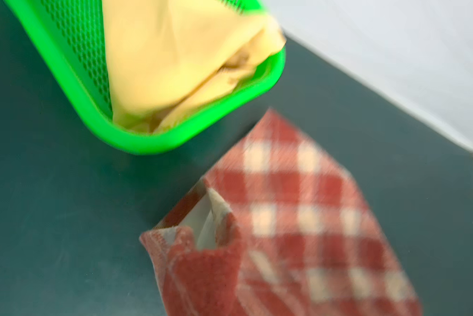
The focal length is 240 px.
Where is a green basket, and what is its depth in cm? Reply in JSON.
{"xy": [56, 10], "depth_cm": 30.6}
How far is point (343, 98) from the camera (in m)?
0.467
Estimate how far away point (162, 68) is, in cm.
26.7
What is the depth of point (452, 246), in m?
0.480
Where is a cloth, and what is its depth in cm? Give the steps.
Location: (184, 46)
Opposite edges: (106, 57), (267, 57)
Apparent size = 267 - 106 = 161 px
Actual size ≈ 19.3 cm
Depth = focal length · actual size / apparent size = 240 · 19.3 / 161 = 28.8 cm
